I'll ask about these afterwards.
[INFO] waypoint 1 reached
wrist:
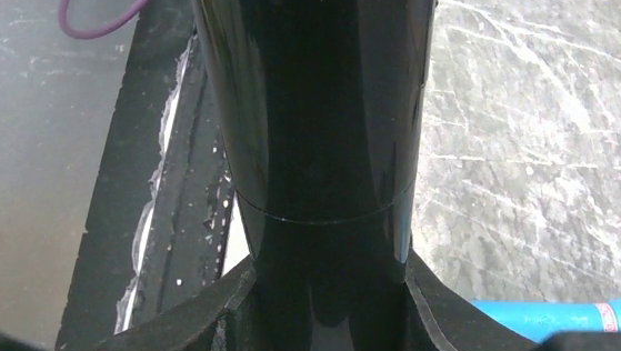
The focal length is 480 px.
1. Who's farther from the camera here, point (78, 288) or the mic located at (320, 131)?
point (78, 288)
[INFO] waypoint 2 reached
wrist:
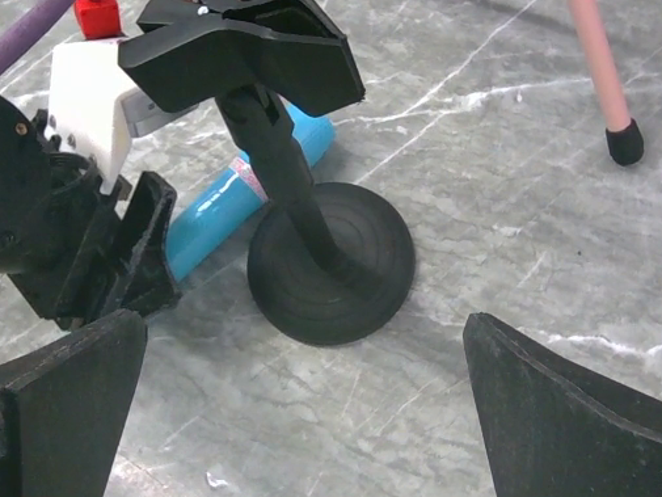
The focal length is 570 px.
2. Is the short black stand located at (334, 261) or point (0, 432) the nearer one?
point (0, 432)
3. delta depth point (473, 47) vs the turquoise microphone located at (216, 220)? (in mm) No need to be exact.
57 mm
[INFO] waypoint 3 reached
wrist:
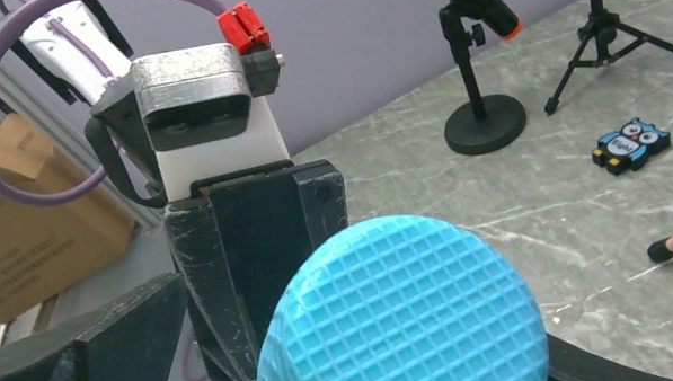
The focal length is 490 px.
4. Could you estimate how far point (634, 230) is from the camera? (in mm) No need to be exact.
508 mm
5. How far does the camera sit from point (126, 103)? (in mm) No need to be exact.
245 mm
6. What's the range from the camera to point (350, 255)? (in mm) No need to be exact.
76 mm
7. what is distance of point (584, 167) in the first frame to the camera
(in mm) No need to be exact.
405 mm
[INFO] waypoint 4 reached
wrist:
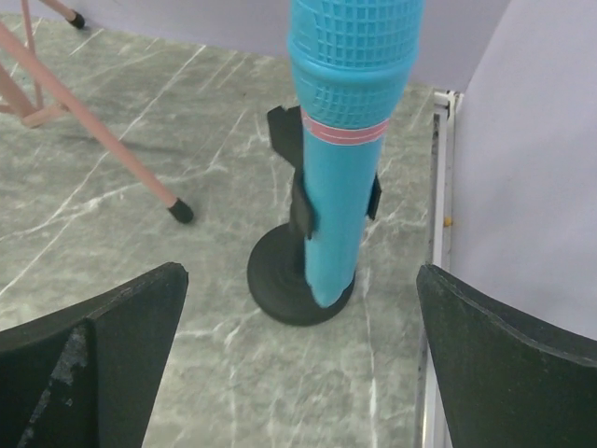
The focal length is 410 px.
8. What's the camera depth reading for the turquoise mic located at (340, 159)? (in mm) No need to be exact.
165 mm
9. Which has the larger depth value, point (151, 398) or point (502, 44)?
point (502, 44)
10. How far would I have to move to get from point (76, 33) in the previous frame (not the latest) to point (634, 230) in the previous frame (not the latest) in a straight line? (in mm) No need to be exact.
568 mm
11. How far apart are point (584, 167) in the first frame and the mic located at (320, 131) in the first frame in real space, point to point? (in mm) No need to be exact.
406 mm
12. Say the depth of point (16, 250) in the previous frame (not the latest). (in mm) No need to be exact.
888 mm
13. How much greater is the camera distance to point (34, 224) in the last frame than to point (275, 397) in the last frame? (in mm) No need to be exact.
74 mm
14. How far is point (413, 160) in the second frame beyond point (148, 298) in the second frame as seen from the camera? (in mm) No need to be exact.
55 mm
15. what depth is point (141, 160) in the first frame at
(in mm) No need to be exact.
436 mm
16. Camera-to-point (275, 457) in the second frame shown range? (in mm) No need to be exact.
338 mm
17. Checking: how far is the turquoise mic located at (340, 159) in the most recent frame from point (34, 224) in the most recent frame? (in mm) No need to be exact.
407 mm
